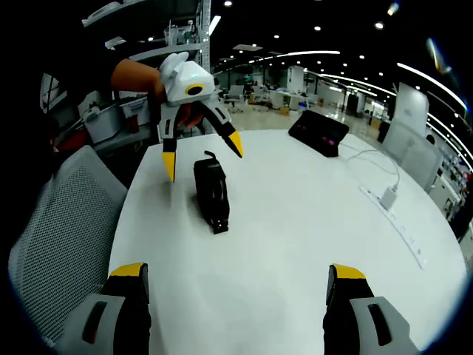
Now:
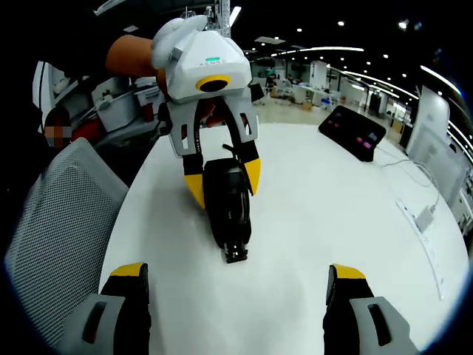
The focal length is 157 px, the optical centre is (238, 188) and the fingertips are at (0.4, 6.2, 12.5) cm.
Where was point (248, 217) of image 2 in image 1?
[226, 198]
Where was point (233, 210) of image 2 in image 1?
[216, 190]
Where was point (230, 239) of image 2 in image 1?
[215, 215]
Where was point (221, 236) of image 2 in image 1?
[208, 213]
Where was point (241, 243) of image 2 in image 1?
[223, 218]
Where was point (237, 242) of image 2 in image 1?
[220, 217]
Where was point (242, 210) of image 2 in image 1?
[221, 192]
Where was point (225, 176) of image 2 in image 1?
[210, 168]
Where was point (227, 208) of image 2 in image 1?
[211, 188]
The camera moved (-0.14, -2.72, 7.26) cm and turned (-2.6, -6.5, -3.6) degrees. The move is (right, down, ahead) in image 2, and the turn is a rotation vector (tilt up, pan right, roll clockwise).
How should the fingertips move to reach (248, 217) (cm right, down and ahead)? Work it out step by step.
Match in image 1: (226, 198)
Lens distortion: small
With the camera's turn undone = (226, 198) rotated by (2.6, 6.5, 3.6) degrees = (243, 191)
Parallax in y = 191 - 217 = -26 px
Pixels from centre = 191 - 188 = 3 px
Depth = (focal length * move down - pixels from centre * move ahead) / parallax = (157 * (-2.72) - 3 * 7.26) / (-26) = (-427.04 - 21.78) / (-26) = -448.82 / (-26) = 17.3 cm
Right of the camera = (x - centre x) * depth / focal length = (248 - 238) * 17.3 / 157 = 1.1 cm
Down from the camera = (y - centre y) * depth / focal length = (217 - 188) * 17.3 / 157 = 3.2 cm
From the fingertips = (right, down, depth) - fingertips = (1.1, 3.2, 17.3) - (0.4, 6.2, 12.5) = (0.7, -3.0, 4.8) cm
Between the fingers? no
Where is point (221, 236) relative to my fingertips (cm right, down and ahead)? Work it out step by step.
Match in image 1: (208, 213)
Lens distortion: small
With the camera's turn undone = (208, 213) rotated by (2.6, 6.5, 3.6) degrees = (225, 204)
Parallax in y = 204 - 236 = -32 px
Pixels from centre = 204 - 188 = 16 px
Depth = (focal length * move down - pixels from centre * move ahead) / parallax = (157 * (-2.72) - 16 * 7.26) / (-32) = (-427.04 - 116.16) / (-32) = -543.2 / (-32) = 17.0 cm
Right of the camera: about -1.9 cm
Down from the camera: about 5.4 cm
From the fingertips = (right, down, depth) - fingertips = (-1.9, 5.4, 17.0) - (0.4, 6.2, 12.5) = (-2.3, -0.8, 4.5) cm
Between the fingers? no
